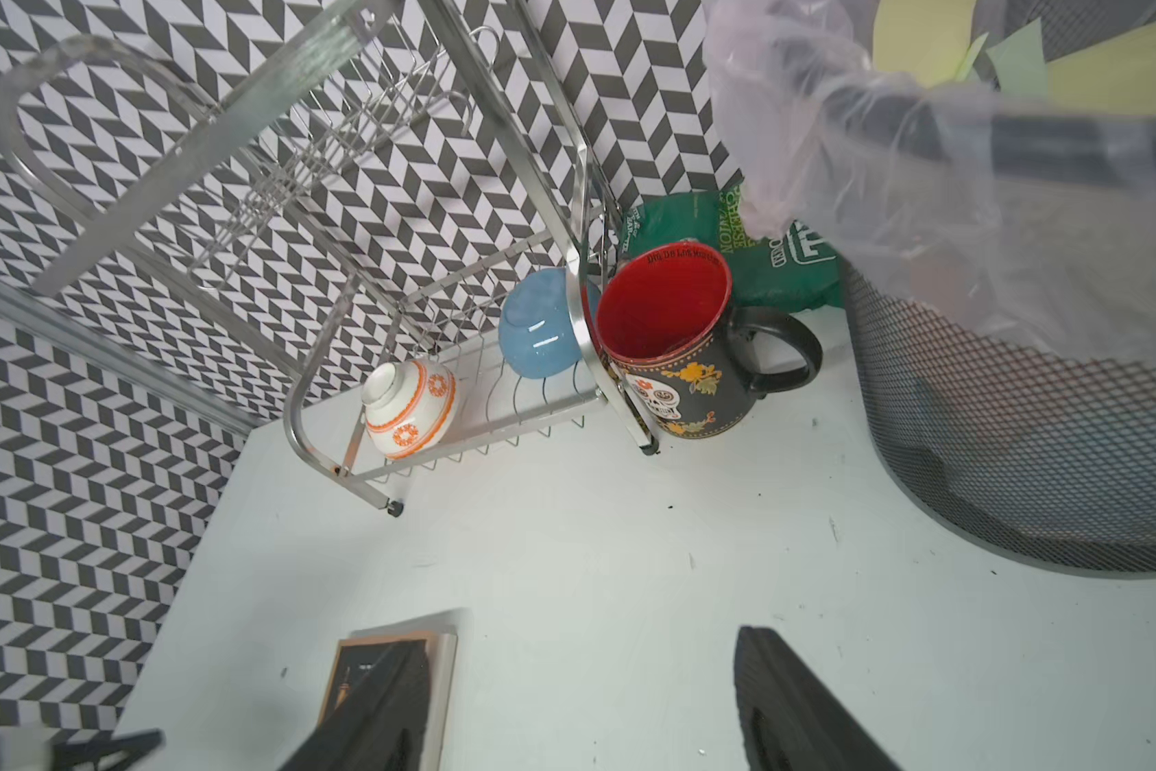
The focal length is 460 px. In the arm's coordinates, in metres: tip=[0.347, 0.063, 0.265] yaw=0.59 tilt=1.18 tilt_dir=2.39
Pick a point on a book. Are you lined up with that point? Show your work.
Book: at (446, 672)
Spot straight below the gripper: (743, 725)
Gap right in the image ≈ -0.223 m
Gap up in the image ≈ 0.037 m
Image right, in the arm's axes = (cos(yaw), sin(yaw)) = (cos(0.59), sin(0.59)) = (0.831, 0.556)
Image up, in the arm's axes = (-sin(yaw), cos(yaw)) = (-0.556, 0.831)
Move = gap right × image right + gap up × image up = -0.223 × (0.831, 0.556) + 0.037 × (-0.556, 0.831) = (-0.206, -0.093) m
New position = tip + move = (0.347, 0.063) + (-0.206, -0.093) = (0.141, -0.030) m
Length of the move = √((-0.206)² + (-0.093)²) = 0.226 m
Lined up (within 0.02 m)? 0.226 ≥ 0.02, so no
